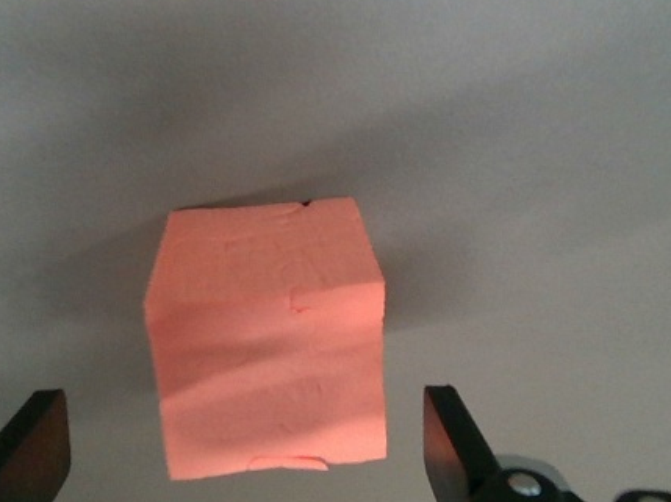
Determine whether the orange block is narrower than 40 millimeters. Write 1 for yes and 0 for no.
0
the depth at the orange block?
Around 158 millimeters
